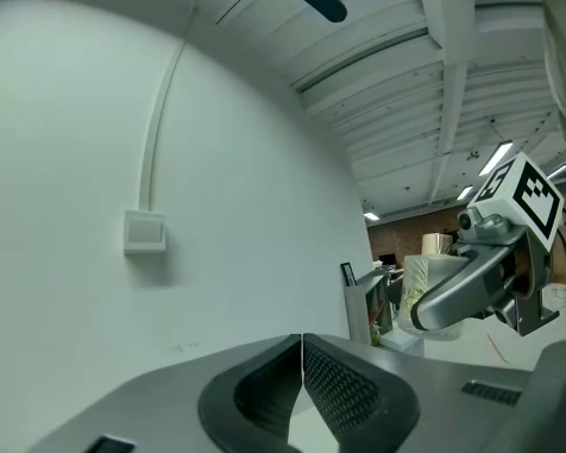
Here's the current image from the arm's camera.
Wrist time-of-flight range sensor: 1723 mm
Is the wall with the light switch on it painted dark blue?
No, that wall is white.

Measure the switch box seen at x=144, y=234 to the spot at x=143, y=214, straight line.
0.042 m

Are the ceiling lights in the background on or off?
The ceiling lights are on.

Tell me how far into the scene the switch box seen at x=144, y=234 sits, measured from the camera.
0.322 m

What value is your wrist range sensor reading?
1723 mm

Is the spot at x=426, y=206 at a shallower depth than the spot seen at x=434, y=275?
no

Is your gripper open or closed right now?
My gripper is closed, with its fingertips together.

